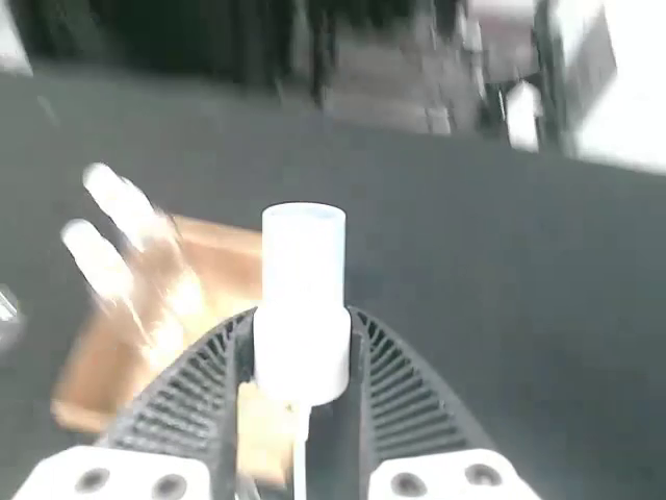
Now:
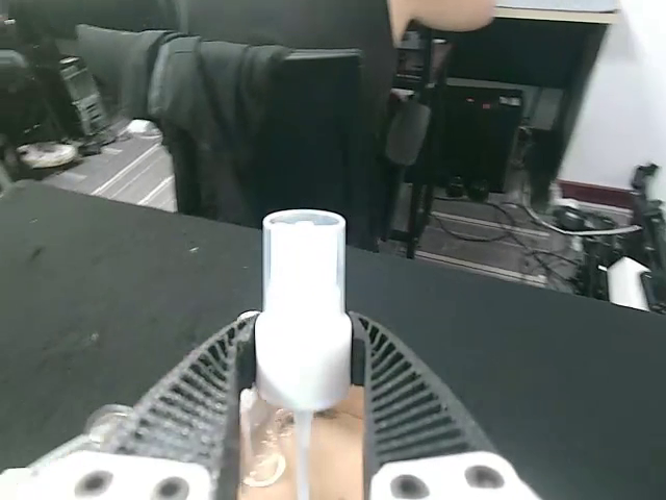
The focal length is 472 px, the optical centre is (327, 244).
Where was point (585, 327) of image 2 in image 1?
[473, 150]
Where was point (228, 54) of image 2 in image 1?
out of view
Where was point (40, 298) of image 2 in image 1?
out of view
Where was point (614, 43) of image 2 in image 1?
out of view
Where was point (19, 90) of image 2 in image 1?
out of view
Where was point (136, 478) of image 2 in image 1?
on the gripper
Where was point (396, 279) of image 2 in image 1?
[287, 119]
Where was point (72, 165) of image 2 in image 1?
out of view
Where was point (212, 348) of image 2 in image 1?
on the gripper
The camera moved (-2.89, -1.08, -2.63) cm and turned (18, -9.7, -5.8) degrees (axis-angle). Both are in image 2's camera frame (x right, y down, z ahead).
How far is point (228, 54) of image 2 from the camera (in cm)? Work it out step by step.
Match in image 1: out of view, so can't triangulate
Depth ~ 67.9 cm
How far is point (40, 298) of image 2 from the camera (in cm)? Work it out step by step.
Match in image 1: out of view, so can't triangulate
Depth ~ 53.4 cm
